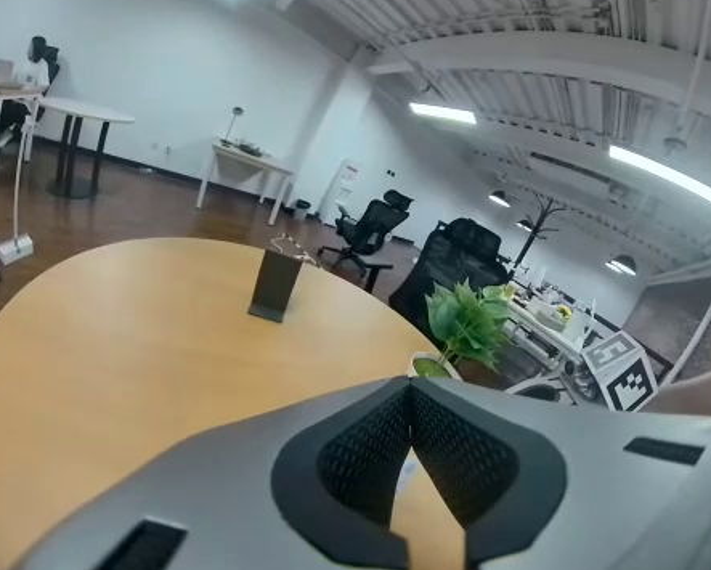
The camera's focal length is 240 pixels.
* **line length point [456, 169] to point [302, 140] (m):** 3.8
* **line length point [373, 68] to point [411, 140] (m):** 1.8
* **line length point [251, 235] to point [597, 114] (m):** 4.2
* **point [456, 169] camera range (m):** 5.1
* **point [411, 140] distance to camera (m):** 4.4
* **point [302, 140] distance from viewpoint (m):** 3.5
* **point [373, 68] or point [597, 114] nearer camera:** point [597, 114]
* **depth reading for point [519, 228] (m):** 4.2
